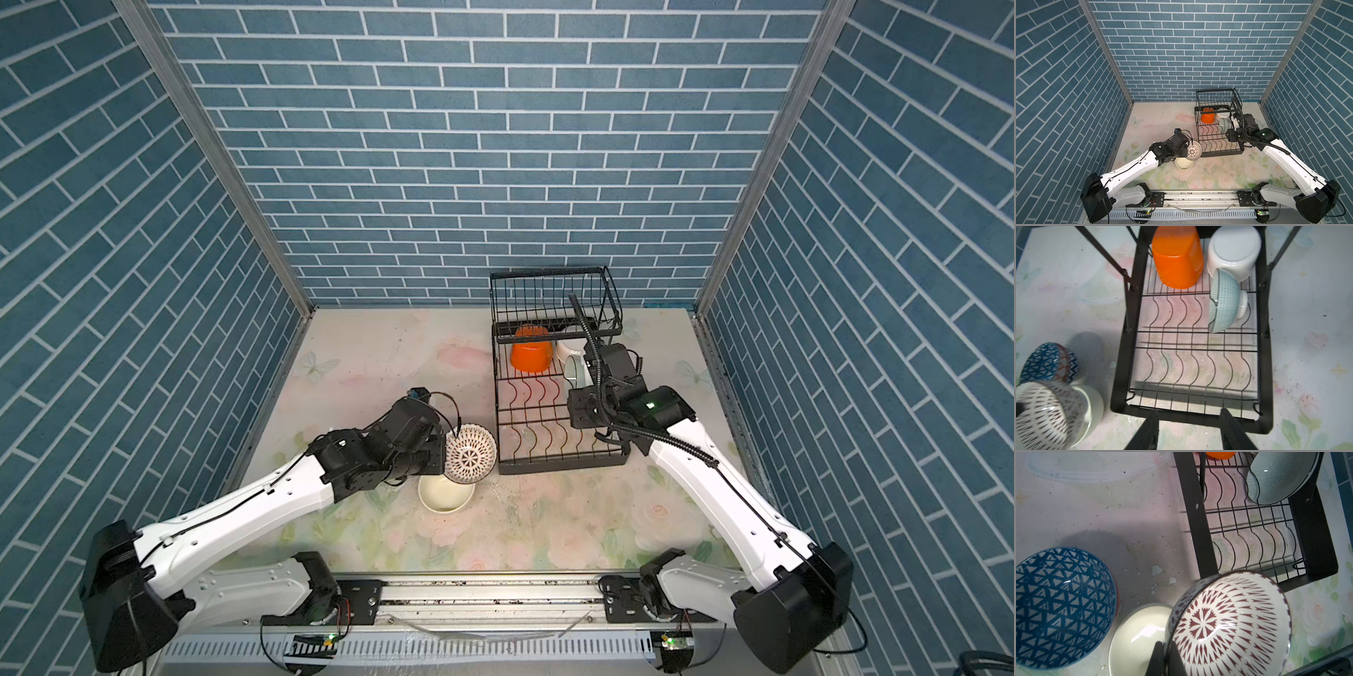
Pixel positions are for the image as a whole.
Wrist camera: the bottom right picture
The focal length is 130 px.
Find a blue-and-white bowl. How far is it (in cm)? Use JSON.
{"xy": [1052, 608], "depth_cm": 16.9}
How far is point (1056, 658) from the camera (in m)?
0.13
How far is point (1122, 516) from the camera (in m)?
0.23
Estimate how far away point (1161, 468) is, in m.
0.26
